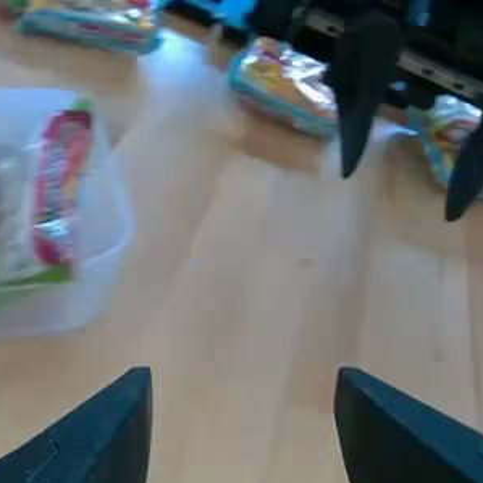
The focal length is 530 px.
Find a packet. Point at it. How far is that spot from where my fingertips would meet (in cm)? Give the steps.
Where the fingertips would meet: at (242, 387), depth ≈ 11.0 cm
Packet: at (112, 25), depth ≈ 50.9 cm
Forward = object depth - fingertip depth = 50.9 - 11.0 = 39.9 cm
Right of the fingertips ≈ -9.0 cm
Down from the fingertips ≈ -28.4 cm
Total distance = √(forward² + right² + down²) = √(39.9² + (-9.0)² + (-28.4)²) = 49.8 cm
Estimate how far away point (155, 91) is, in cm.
50.9
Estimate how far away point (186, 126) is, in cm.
48.8
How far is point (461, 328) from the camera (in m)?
0.42
